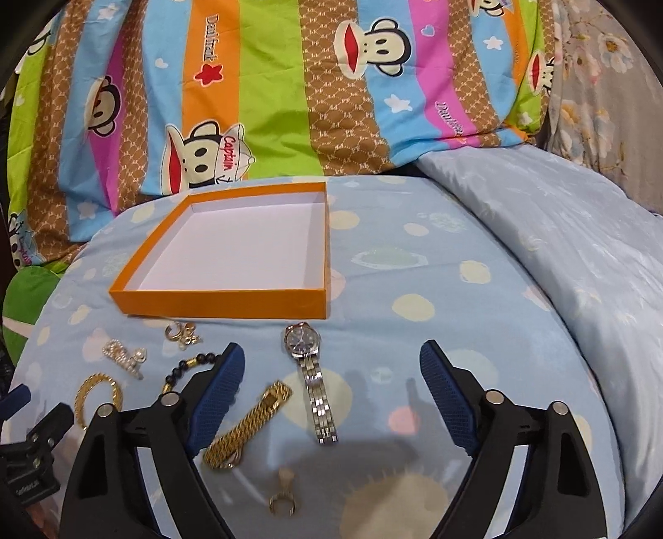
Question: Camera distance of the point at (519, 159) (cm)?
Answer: The point at (519, 159) sits about 46.3 cm away.

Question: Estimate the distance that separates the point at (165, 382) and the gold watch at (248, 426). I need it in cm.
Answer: My estimate is 7.7 cm.

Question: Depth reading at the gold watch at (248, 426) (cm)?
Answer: That's 13.1 cm.

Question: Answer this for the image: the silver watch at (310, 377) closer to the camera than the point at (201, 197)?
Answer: Yes

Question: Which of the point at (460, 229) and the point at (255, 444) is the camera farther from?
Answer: The point at (460, 229) is the farther one.

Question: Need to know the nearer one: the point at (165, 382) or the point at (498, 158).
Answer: It looks like the point at (165, 382) is nearer.

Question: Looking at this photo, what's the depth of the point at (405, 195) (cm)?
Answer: I'd estimate 36.3 cm.

